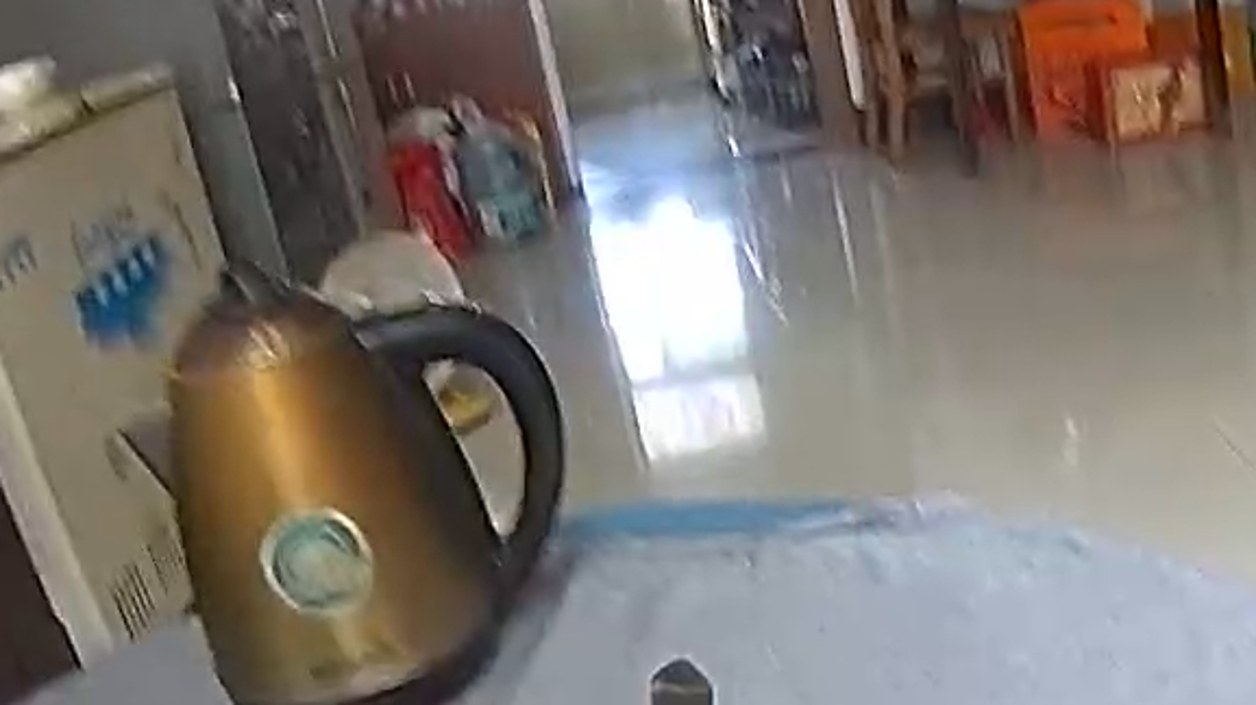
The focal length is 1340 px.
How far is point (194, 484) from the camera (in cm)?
63.9
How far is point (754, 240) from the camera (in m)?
3.605
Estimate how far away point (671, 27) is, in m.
4.799
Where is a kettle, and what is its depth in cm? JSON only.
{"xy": [353, 577], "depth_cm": 62.9}
